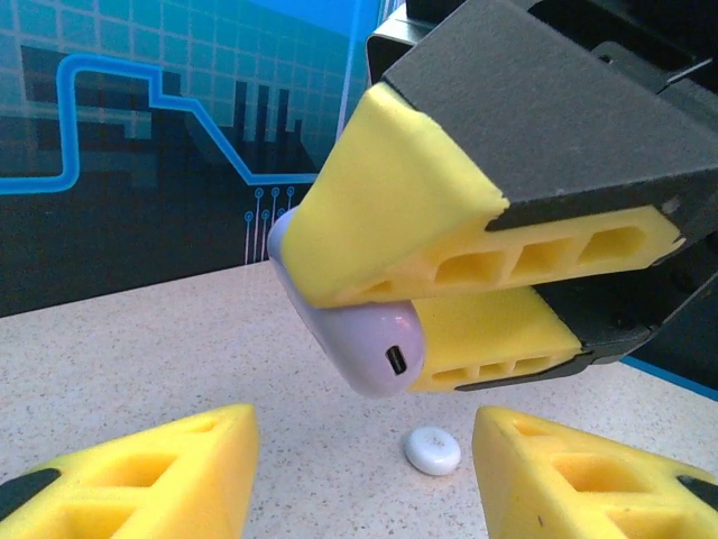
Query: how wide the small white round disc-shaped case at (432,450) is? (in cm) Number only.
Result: 5.0
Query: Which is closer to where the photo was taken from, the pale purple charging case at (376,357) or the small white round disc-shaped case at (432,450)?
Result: pale purple charging case
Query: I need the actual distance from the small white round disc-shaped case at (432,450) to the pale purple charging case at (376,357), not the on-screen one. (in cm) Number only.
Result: 33.2
